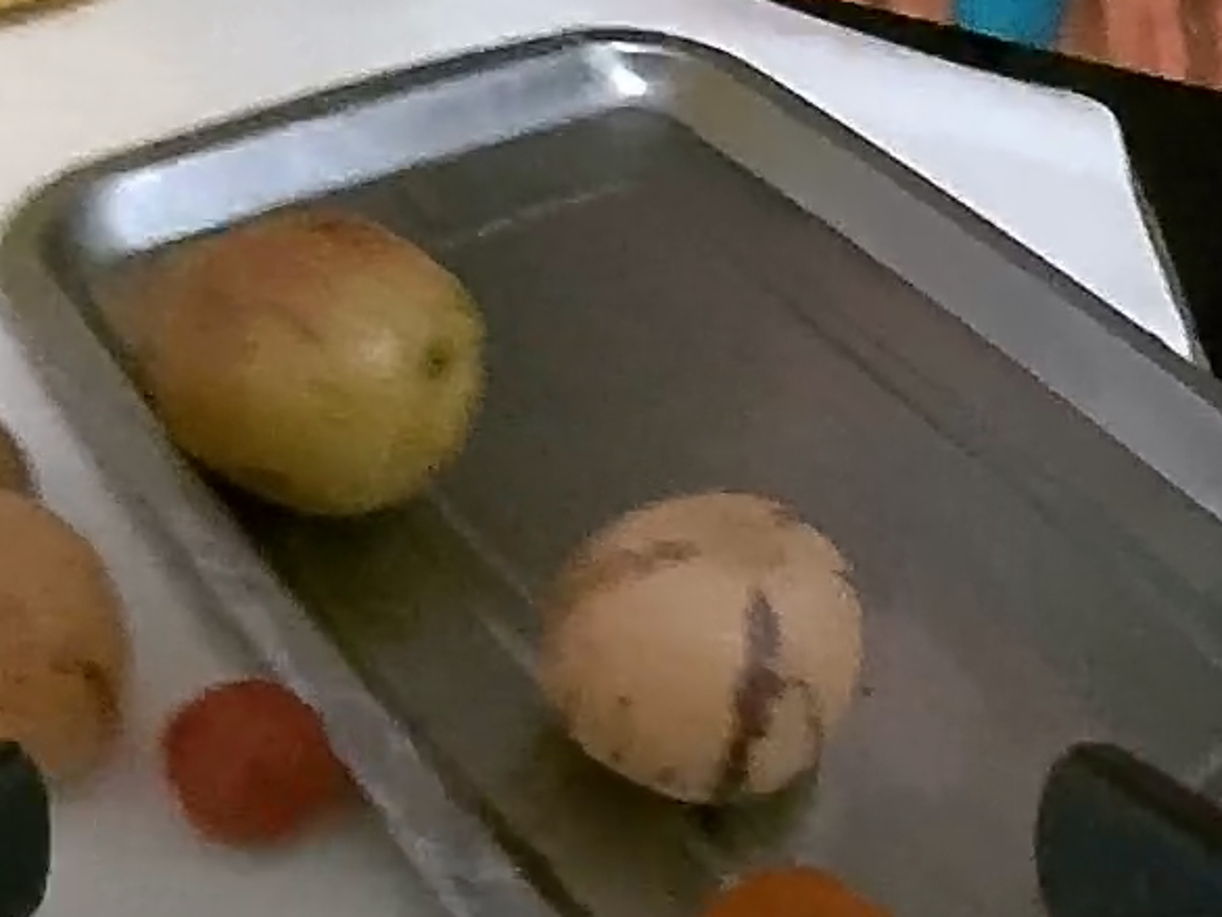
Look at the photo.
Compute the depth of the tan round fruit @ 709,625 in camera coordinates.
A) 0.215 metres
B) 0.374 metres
A) 0.215 metres
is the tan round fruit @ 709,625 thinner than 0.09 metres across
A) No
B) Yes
B) Yes
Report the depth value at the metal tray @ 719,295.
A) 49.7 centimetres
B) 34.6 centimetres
B) 34.6 centimetres
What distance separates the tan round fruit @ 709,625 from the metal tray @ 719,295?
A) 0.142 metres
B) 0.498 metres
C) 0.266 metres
A) 0.142 metres
